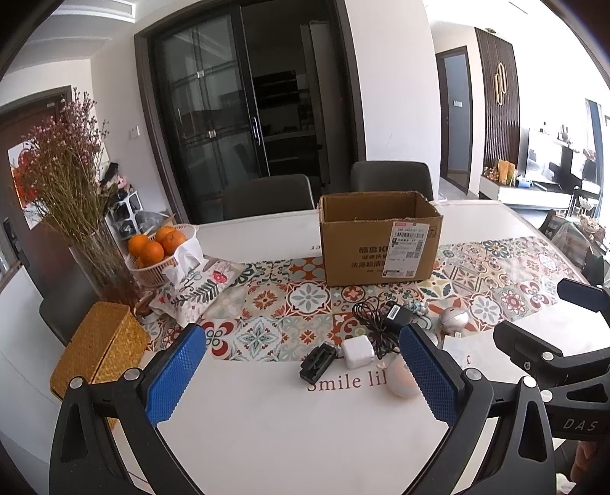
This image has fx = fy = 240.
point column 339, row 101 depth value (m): 1.42
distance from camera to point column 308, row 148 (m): 1.86
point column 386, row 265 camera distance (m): 0.44
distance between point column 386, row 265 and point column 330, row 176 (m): 1.51
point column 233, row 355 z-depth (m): 0.38
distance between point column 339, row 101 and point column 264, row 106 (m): 0.62
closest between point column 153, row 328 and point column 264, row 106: point column 153, row 328
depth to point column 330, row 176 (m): 1.79
